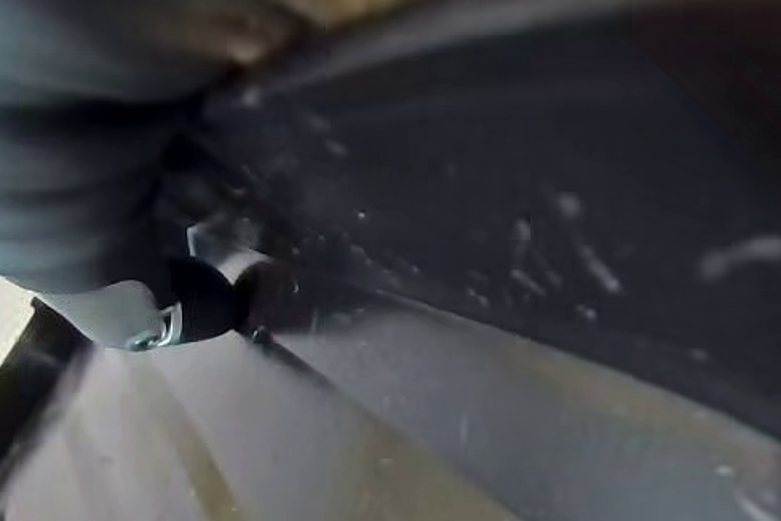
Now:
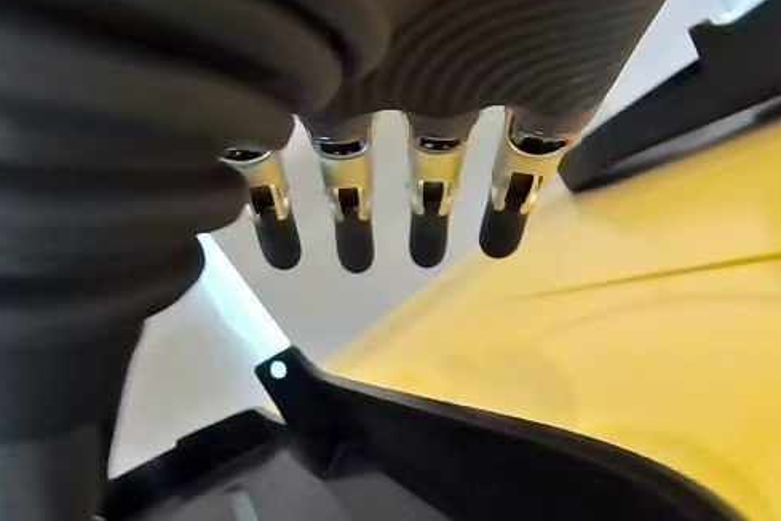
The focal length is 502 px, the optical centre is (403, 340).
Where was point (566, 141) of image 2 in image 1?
moved
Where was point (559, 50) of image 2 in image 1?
moved
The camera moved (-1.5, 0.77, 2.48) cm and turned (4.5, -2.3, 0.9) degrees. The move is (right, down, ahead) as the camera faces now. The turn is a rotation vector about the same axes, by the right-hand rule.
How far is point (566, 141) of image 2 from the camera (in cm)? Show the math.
Match in image 1: it moved, so can't triangulate
Depth by eye: about 11.2 cm
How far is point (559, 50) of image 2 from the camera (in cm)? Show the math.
Match in image 1: it moved, so can't triangulate
Depth by eye: about 7.8 cm
